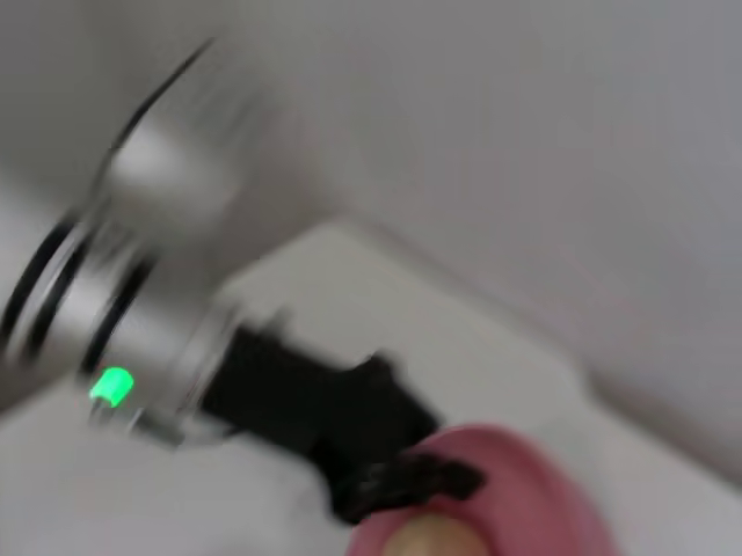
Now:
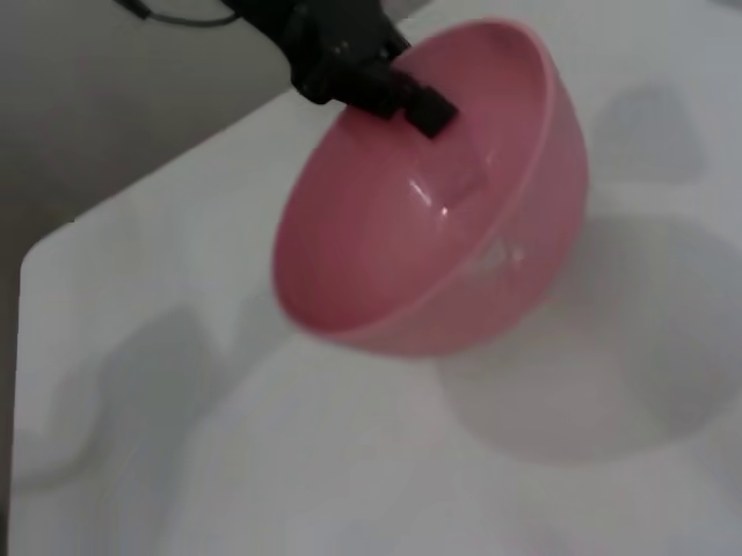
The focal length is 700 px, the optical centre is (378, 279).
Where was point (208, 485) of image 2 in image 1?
out of view
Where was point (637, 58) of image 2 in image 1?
[409, 348]
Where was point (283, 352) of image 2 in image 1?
out of view
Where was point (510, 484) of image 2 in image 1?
out of view
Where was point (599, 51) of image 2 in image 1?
[382, 339]
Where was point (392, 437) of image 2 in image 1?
out of view
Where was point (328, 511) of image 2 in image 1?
out of view
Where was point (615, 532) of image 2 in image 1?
out of view
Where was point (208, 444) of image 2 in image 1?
out of view
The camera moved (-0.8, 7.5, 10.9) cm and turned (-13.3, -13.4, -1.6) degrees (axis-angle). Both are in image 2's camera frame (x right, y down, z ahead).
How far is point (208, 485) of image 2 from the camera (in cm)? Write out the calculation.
In image 1: out of view, so can't triangulate
Depth by eye ≈ 39.6 cm
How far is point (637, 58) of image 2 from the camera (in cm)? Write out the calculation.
In image 1: (409, 348)
Lens distortion: small
Without the rotation = (409, 348) rotated by (13.3, 13.4, 1.6) degrees = (579, 187)
Parallax in y = 187 − 58 = 129 px
Pixels from centre = 187 − 279 = -92 px
Depth = (focal length × move down − pixels from centre × move ahead) ÷ parallax = (700 × 7.5 − (-92) × 10.9) ÷ 129 = (5250 − (-1002.8)) ÷ 129 = 6252.8 ÷ 129 = 48.5 cm
